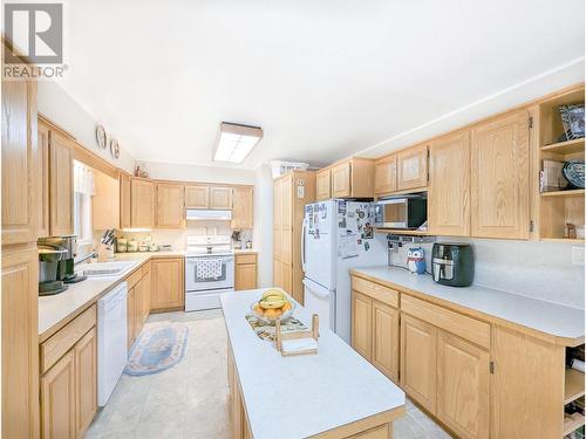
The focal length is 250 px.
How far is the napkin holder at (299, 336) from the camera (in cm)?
116.6
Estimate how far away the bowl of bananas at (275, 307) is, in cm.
145.4
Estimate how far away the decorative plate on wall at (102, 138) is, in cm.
276.8
